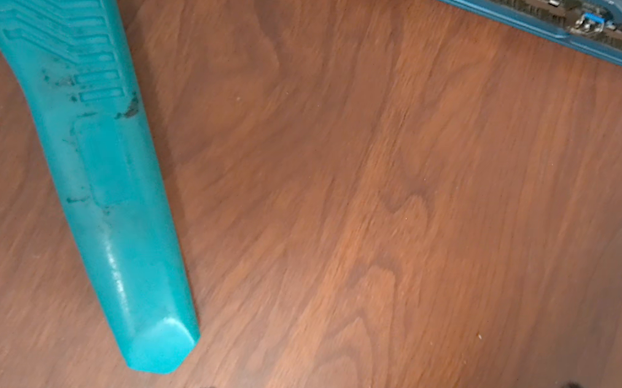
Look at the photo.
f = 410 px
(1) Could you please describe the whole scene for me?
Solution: A long teal object with moulded ridges and some dark scuff marks lies on the left of a brown wood-grain surface. At the top right corner, part of a blue-edged item with a detailed, mixed-colour interior is visible. The rest of the surface is mostly clear.
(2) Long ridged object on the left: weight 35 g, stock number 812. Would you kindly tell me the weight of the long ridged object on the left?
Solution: The long ridged object on the left weighs 35 g.
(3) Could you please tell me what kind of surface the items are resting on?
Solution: A brown wood-grain surface
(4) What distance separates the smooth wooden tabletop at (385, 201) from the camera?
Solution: approx. 176 mm
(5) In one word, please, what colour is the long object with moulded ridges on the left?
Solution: Teal
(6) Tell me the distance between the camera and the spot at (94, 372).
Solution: approx. 158 mm
